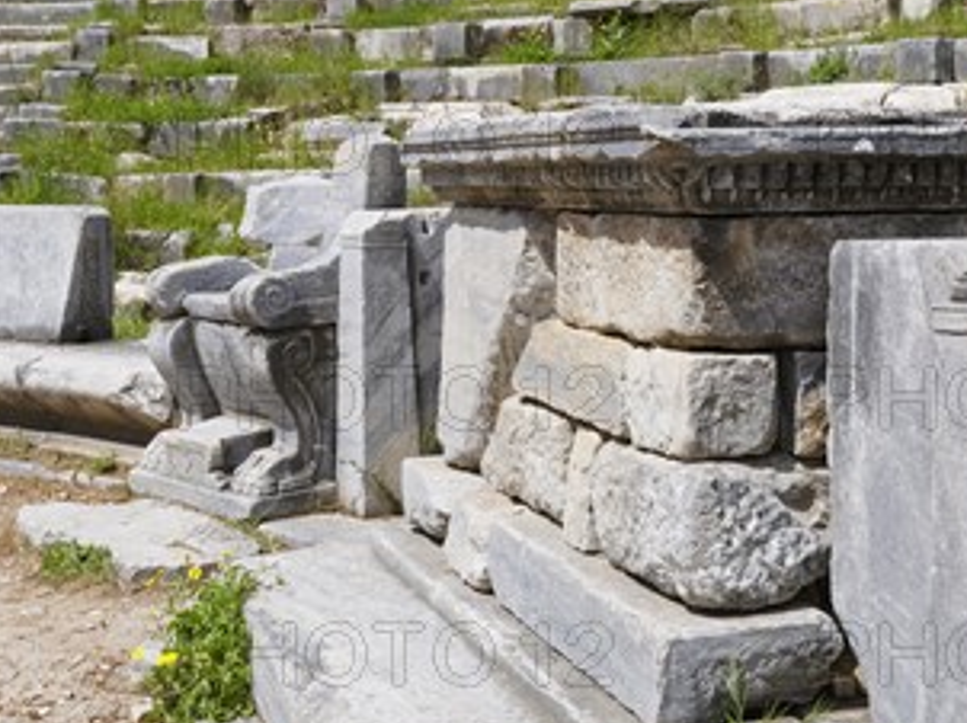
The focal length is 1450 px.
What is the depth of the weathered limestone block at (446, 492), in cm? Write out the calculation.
Opposite edges: (403, 462), (468, 498)
Real span: about 19.2 cm
Span in pixels = sqrt((468 - 403)^2 + (498 - 462)^2) = 74 px
Depth = focal length * real span / span in pixels = 1450 * 19.2 / 74 = 376.2 cm
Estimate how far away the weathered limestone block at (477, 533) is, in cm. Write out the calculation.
Opposite edges: (495, 491), (464, 583)
Real span: about 22.9 cm
Span in pixels = sqrt((495 - 464)^2 + (583 - 491)^2) = 97 px
Depth = focal length * real span / span in pixels = 1450 * 22.9 / 97 = 342.3 cm
